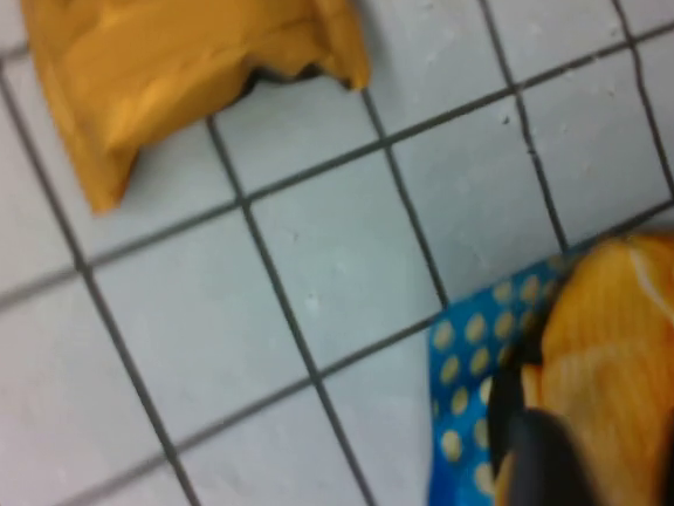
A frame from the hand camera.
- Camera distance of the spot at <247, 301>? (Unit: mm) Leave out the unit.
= 173
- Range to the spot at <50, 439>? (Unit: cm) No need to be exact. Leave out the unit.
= 16
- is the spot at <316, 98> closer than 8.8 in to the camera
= Yes
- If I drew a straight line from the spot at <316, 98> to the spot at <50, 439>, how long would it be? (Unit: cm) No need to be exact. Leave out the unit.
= 10
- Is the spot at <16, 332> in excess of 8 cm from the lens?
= Yes
